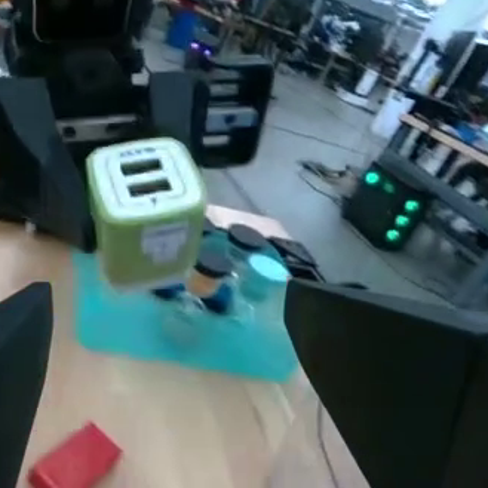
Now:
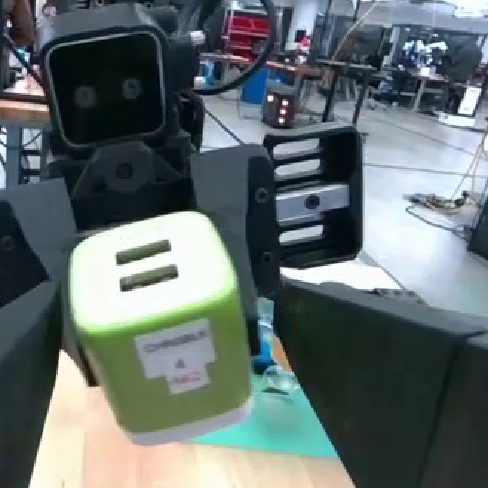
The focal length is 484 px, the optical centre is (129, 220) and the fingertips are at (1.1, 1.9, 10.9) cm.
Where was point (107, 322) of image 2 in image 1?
[125, 216]
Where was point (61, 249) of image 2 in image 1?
[47, 140]
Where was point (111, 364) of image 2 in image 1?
[118, 241]
